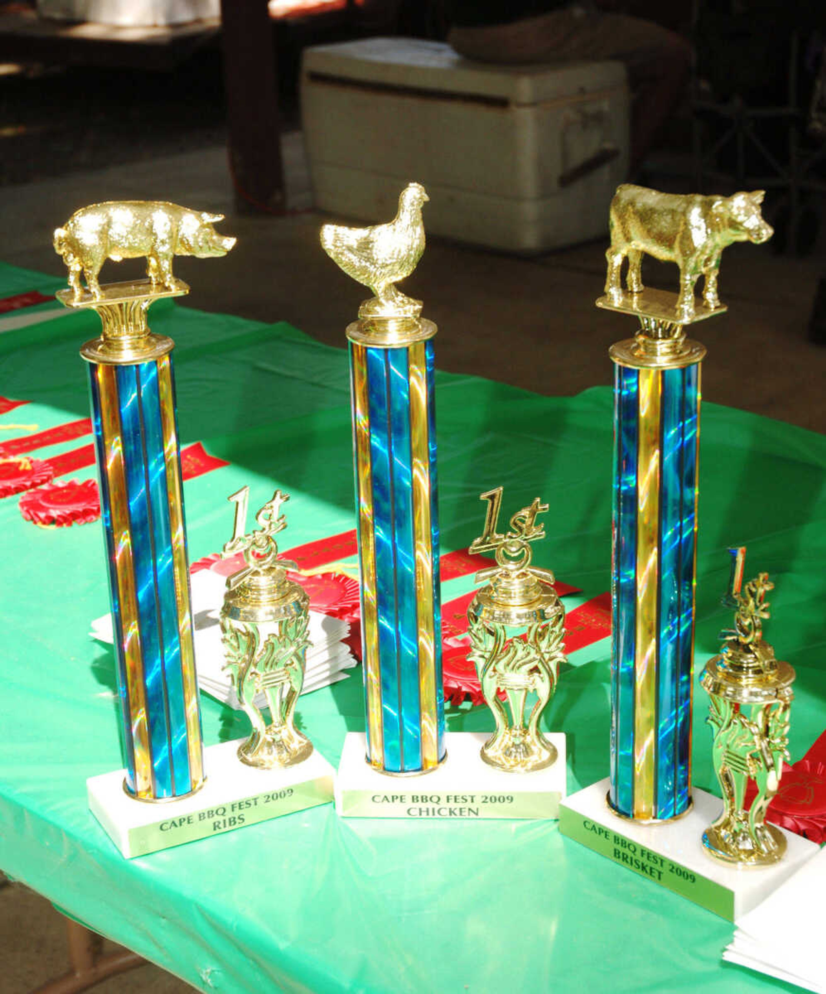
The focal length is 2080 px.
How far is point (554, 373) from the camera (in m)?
3.743
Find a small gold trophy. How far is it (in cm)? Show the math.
Location: (748, 727)
Endpoints: (745, 551), (748, 864)
Size in the image = √((748 - 745)² + (864 - 551)²) = 313 px
Actual size ≈ 20.5 cm
Distance = focal length · actual size / size in the image = 2080 · 20.5 / 313 = 136.2 cm
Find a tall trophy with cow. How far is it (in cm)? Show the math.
Location: (660, 542)
Endpoints: (655, 880), (670, 194)
Size in the image = √((670 - 655)² + (880 - 194)²) = 686 px
Actual size ≈ 45.4 cm
Distance = focal length · actual size / size in the image = 2080 · 45.4 / 686 = 137.7 cm
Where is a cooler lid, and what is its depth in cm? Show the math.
Location: (456, 71)
Endpoints: (304, 56), (623, 82)
Size in the image = √((623 - 304)² + (82 - 56)²) = 320 px
Actual size ≈ 70.9 cm
Distance = focal length · actual size / size in the image = 2080 · 70.9 / 320 = 460.9 cm
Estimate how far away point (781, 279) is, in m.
4.449
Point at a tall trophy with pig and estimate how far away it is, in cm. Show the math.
Location: (153, 539)
Endpoints: (118, 201), (183, 842)
Size in the image = √((183 - 118)² + (842 - 201)²) = 644 px
Actual size ≈ 44.3 cm
Distance = focal length · actual size / size in the image = 2080 · 44.3 / 644 = 143.1 cm
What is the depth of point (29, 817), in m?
1.519
